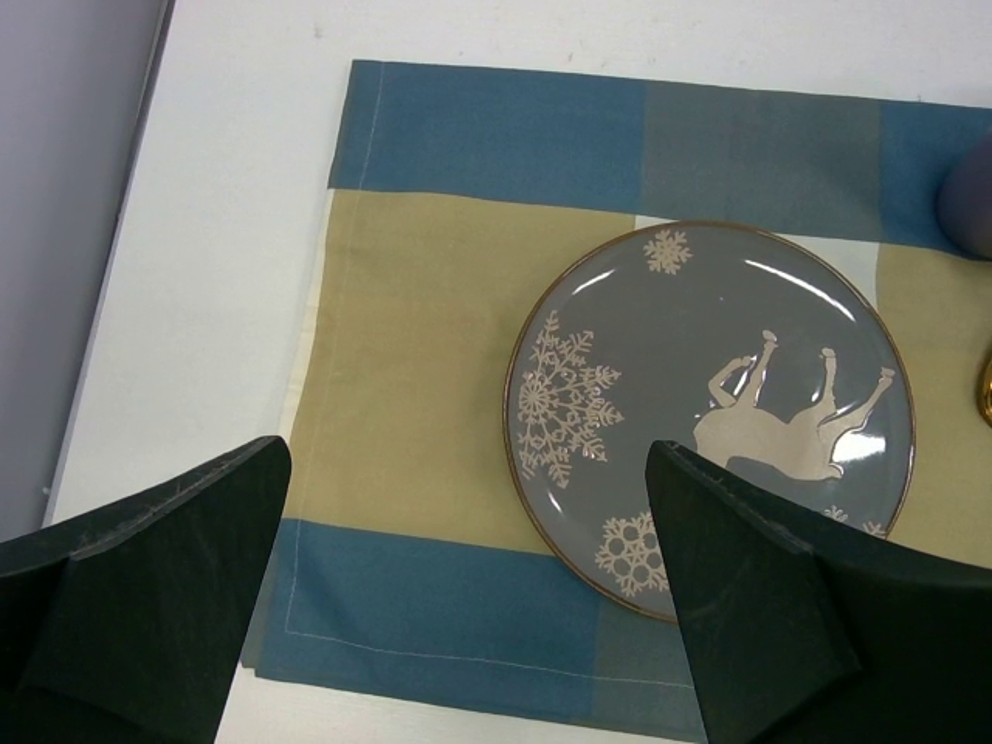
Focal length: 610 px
How far from the tips of my gripper is the placemat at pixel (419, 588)?

Right now, the placemat is 20.0 centimetres from the gripper tips.

fingertips—the plate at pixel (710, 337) distance?

The gap between the jaw tips and the plate is about 22.7 centimetres.

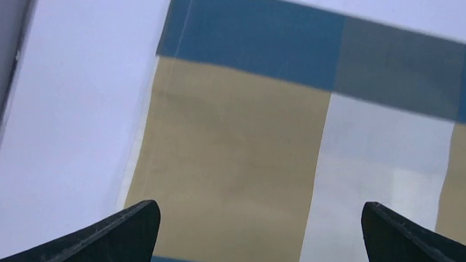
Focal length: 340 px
How far from the tips of my gripper is the fabric at pixel (295, 114)?

Right now, the fabric at pixel (295, 114) is 21.5 centimetres from the gripper tips.

